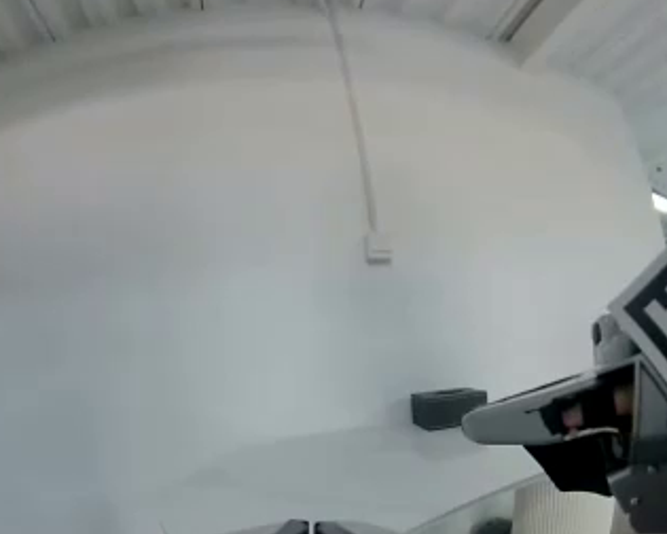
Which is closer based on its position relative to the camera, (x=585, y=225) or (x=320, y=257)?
(x=320, y=257)

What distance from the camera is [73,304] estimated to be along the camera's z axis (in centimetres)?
127.5

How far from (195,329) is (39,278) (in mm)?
878

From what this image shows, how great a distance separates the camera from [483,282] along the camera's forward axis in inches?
69.94

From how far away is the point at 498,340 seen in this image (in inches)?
67.24

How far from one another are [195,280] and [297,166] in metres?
0.783

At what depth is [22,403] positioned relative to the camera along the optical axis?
41.73 inches

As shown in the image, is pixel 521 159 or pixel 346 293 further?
pixel 521 159

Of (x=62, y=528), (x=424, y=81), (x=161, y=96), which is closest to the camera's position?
(x=62, y=528)

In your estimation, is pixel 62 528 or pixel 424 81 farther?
pixel 424 81

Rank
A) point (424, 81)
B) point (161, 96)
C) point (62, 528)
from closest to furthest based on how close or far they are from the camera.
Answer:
point (62, 528) → point (161, 96) → point (424, 81)

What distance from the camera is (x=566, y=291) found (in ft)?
6.277

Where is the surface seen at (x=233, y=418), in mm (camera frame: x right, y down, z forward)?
(-458, 670, 1289)

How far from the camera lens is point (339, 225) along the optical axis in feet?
5.497

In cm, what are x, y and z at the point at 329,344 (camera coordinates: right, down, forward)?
(-1.8, 36.4, 149.4)

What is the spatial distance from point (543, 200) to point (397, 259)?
3.978 feet

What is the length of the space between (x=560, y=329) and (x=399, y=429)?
1296mm

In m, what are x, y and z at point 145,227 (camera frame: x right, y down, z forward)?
(-0.901, -0.232, 1.463)

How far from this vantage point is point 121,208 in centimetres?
146.6

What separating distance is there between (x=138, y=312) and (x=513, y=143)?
248.7 centimetres

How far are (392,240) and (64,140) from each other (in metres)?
1.898

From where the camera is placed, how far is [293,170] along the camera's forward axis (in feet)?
5.601

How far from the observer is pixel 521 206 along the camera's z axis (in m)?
1.981
